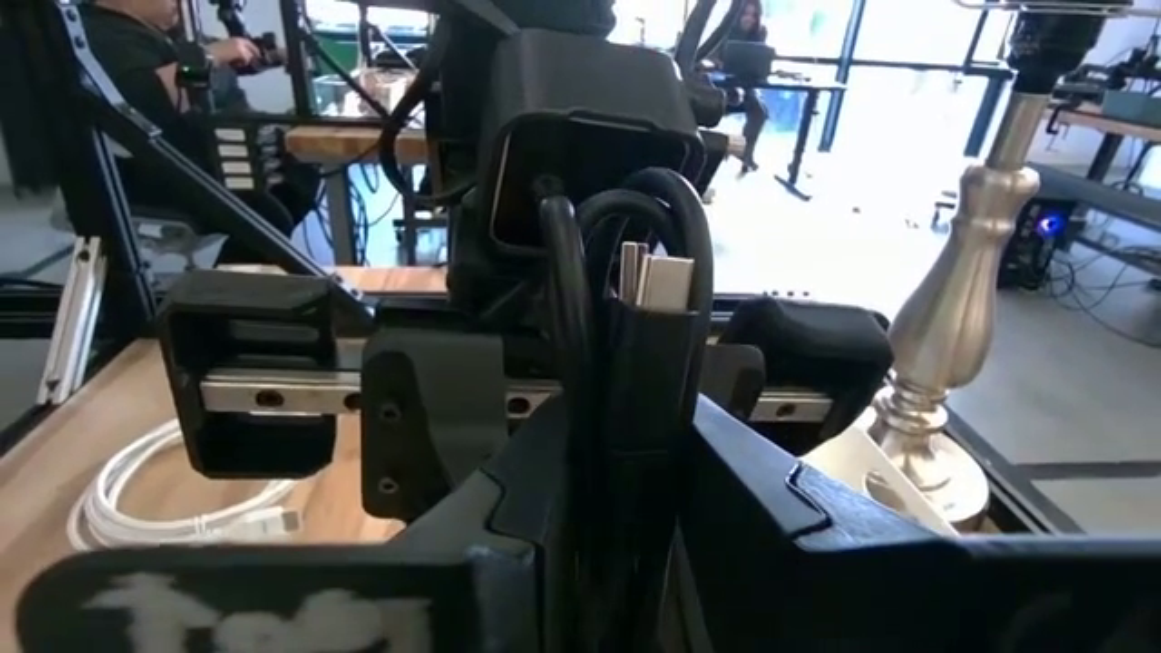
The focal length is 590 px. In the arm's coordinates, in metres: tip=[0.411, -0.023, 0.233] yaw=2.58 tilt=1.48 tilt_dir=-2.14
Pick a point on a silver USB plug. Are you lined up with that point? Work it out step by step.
Silver USB plug: at (653, 282)
Spot straight below the gripper: (635, 424)
Offset right in the image ≈ -0.001 m
Offset up in the image ≈ -0.014 m (measured in the arm's xy plane; from this camera angle, the point appears above the landing spot)
Image right, in the arm's axes = (cos(yaw), sin(yaw)) = (cos(2.58), sin(2.58)) = (-0.846, 0.533)
Image up, in the arm's axes = (-sin(yaw), cos(yaw)) = (-0.533, -0.846)
Move = offset right × image right + offset up × image up = -0.001 × (-0.846, 0.533) + (-0.014) × (-0.533, -0.846) = (0.008, 0.011) m
New position = tip + move = (0.411, -0.023) + (0.008, 0.011) = (0.419, -0.012) m
Length of the move = √(0.008² + 0.011²) = 0.014 m
Lined up (within 0.02 m)? 0.014 < 0.02, so yes
